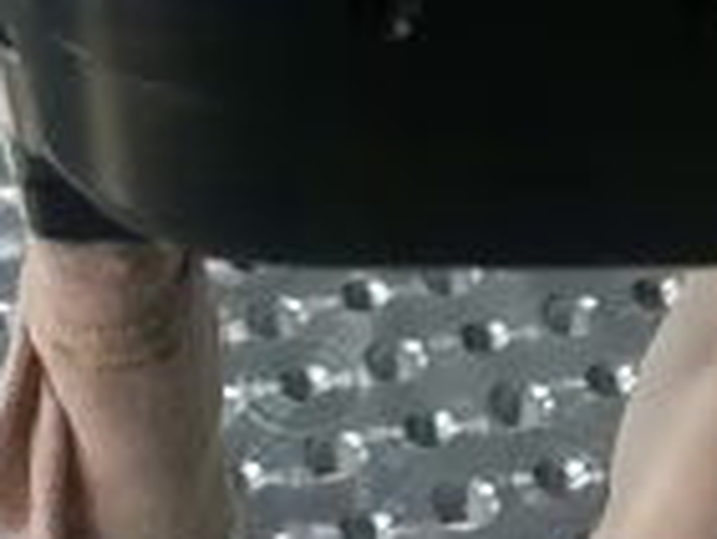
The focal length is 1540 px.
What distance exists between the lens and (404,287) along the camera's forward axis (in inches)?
9.43

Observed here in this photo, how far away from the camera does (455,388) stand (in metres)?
0.23

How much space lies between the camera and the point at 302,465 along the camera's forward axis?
0.705 ft

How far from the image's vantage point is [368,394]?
225 millimetres
